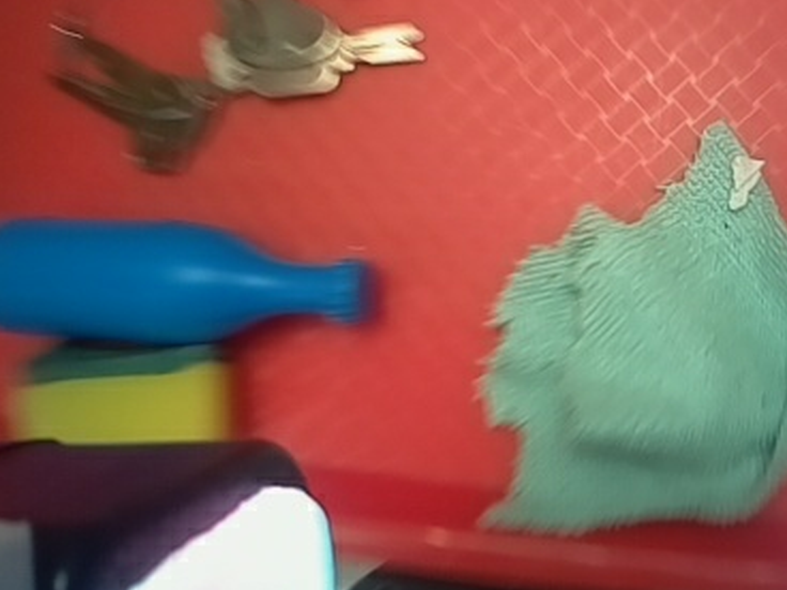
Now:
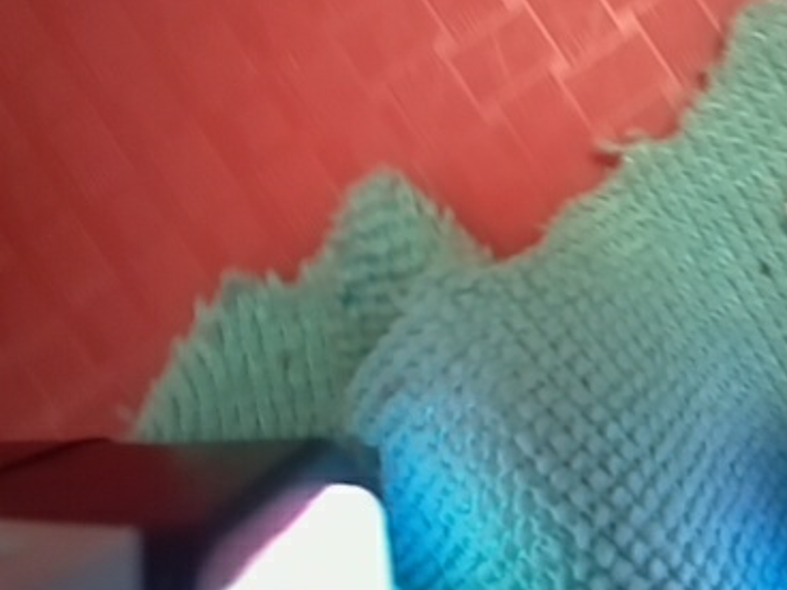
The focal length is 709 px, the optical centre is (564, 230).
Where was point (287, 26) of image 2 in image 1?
[538, 160]
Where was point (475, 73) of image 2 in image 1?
[611, 169]
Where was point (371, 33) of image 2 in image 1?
[570, 158]
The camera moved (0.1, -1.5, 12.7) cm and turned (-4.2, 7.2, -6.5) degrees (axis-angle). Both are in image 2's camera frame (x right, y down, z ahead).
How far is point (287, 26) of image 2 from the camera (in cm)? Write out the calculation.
Match in image 1: (538, 160)
Lens distortion: small
Corrected for the turn = (538, 160) rotated by (4.2, -7.2, 6.5) degrees = (459, 98)
Shift in x = 459 - 287 = 172 px
Pixels from centre = 459 - 564 = -105 px
Depth = (focal length · move right - pixels from centre · move ahead) / shift = (709 · 0.1 - (-105) · 12.7) / 172 = (70.9 - (-1333.5)) / 172 = 1404.4 / 172 = 8.2 cm
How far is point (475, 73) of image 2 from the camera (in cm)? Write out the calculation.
Match in image 1: (611, 169)
Lens distortion: small
Corrected for the turn = (611, 169) rotated by (4.2, -7.2, 6.5) degrees = (532, 117)
Shift in x = 532 - 475 = 57 px
Pixels from centre = 532 - 564 = -32 px
Depth = (focal length · move right - pixels from centre · move ahead) / shift = (709 · 0.1 - (-32) · 12.7) / 57 = (70.9 - (-406.4)) / 57 = 477.3 / 57 = 8.4 cm
